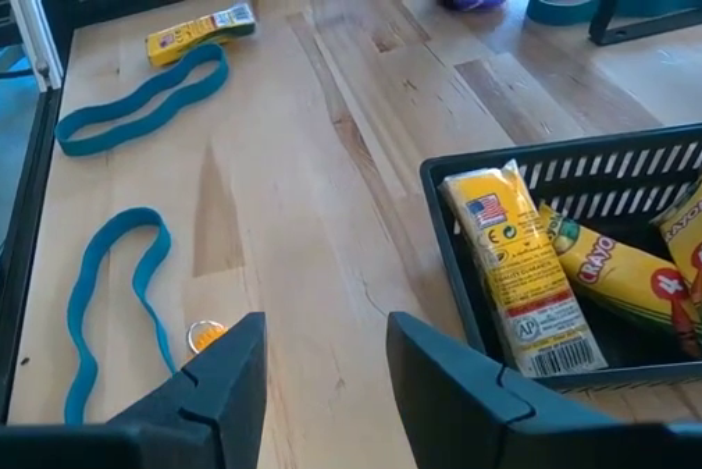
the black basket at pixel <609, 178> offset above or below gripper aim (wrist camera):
12 mm up
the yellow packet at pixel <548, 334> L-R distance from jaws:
94 mm right
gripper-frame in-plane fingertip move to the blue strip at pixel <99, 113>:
166 mm left, then 32 mm up
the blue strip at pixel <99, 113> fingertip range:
327 mm
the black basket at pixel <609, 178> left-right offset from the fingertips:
144 mm right
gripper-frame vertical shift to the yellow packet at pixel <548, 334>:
41 mm down
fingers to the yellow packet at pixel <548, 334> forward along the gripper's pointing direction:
63 mm
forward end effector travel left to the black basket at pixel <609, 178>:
120 mm
